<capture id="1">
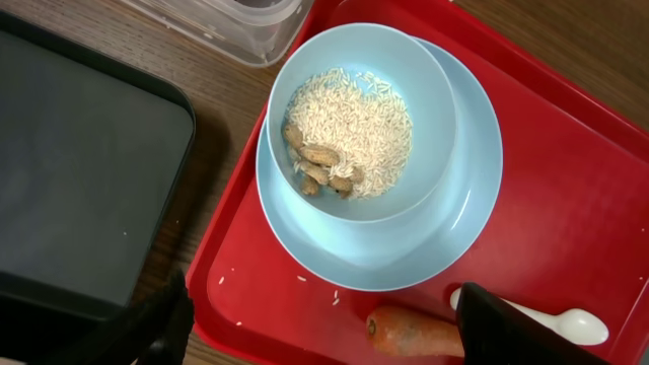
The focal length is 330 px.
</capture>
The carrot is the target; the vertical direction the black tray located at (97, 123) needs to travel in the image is down.
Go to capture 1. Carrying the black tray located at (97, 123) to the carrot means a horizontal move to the right in the frame.
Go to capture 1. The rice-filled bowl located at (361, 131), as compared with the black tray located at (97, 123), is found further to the right in the image.
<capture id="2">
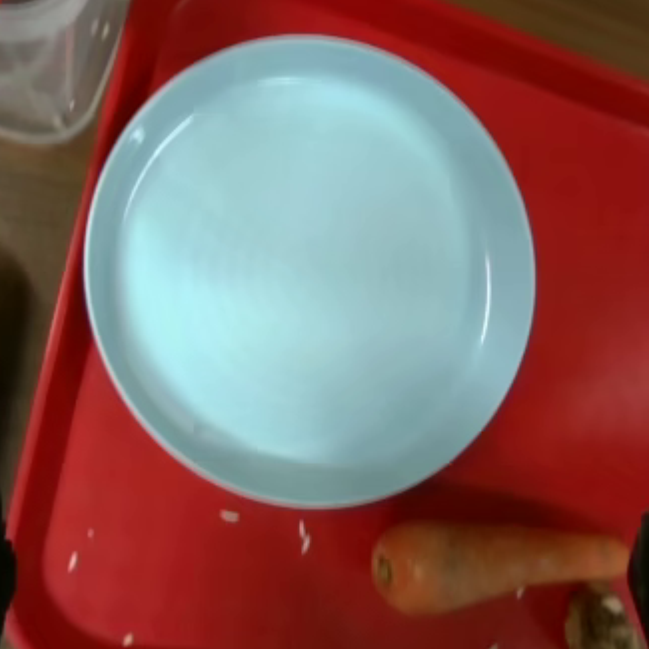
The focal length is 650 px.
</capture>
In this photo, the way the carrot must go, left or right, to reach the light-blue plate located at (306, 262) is left.
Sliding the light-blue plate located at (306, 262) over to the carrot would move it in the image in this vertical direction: down.
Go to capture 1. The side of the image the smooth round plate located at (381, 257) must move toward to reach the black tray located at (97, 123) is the left.
